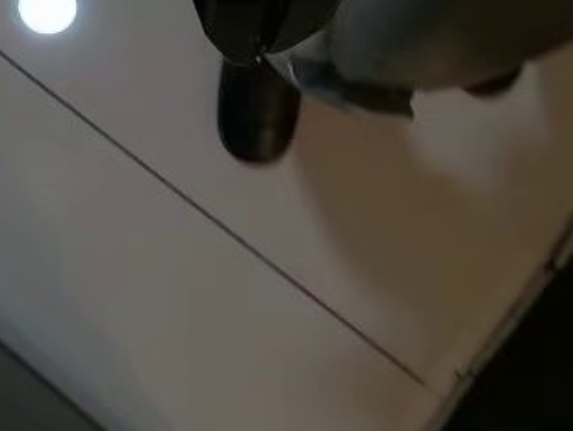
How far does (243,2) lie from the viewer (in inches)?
3.28

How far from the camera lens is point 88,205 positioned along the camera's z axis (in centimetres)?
63.7

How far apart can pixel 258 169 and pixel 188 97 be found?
90 mm

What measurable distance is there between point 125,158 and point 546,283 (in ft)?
1.272

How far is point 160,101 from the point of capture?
2.098 feet

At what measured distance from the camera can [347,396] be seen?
0.678 metres

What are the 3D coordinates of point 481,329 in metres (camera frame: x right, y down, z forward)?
(0.169, 0.099, 0.688)

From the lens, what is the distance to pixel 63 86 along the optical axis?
62.7cm

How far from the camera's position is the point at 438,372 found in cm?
68.7

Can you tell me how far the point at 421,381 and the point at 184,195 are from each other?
0.267m

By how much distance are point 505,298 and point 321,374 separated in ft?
0.577

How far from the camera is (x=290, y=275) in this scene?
0.665 meters

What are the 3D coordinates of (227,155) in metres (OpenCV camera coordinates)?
(-0.053, -0.054, 0.651)

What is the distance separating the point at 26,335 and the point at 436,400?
36.6 cm

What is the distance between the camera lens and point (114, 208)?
64.0 centimetres

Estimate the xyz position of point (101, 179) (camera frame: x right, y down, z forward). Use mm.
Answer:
(-164, -32, 637)

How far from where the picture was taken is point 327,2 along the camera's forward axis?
3.31 inches
